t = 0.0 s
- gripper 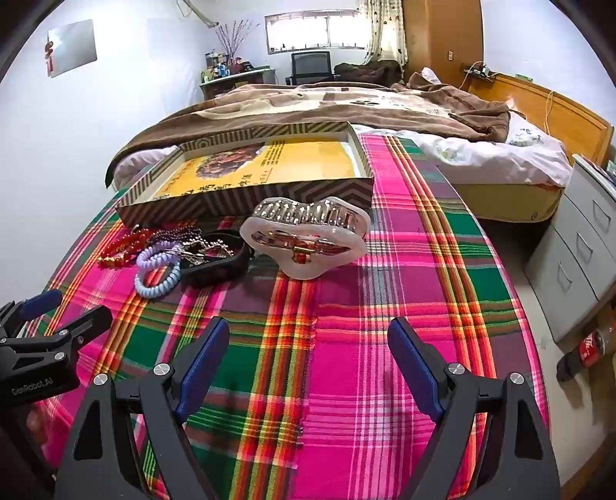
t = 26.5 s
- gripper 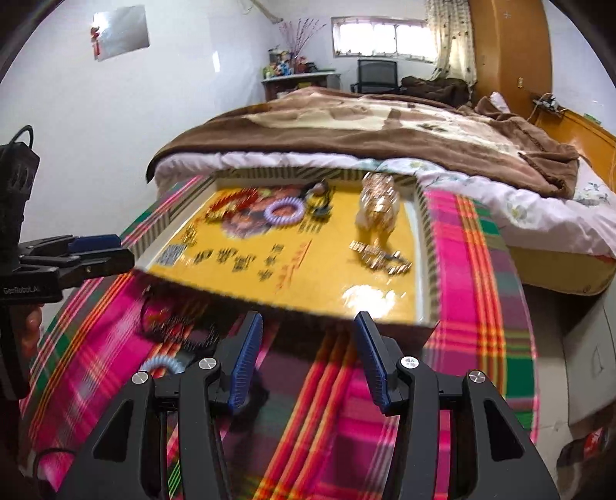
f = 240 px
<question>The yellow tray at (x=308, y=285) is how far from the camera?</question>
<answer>roughly 21 cm</answer>
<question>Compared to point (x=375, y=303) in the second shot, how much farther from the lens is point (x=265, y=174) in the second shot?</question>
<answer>roughly 16 cm</answer>
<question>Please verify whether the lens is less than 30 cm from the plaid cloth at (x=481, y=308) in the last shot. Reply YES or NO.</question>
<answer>YES</answer>
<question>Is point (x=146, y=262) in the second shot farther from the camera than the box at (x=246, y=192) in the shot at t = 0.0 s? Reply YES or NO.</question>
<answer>YES</answer>
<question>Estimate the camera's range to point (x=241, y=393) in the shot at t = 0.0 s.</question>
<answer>roughly 12 cm</answer>
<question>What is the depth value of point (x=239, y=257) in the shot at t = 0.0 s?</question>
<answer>roughly 18 cm</answer>
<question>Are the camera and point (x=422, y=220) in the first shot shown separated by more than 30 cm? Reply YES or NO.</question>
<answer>NO</answer>
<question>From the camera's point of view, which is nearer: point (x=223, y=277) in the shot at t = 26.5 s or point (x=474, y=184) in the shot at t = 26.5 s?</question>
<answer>point (x=223, y=277) in the shot at t = 26.5 s</answer>
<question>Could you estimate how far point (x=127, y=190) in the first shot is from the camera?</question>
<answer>roughly 36 cm</answer>
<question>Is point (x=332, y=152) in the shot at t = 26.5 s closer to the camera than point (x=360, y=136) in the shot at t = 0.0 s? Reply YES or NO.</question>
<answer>NO</answer>
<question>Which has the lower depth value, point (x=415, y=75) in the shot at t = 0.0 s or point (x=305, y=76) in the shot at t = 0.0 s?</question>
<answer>point (x=415, y=75) in the shot at t = 0.0 s</answer>
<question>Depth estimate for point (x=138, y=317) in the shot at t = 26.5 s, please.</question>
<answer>roughly 20 cm</answer>
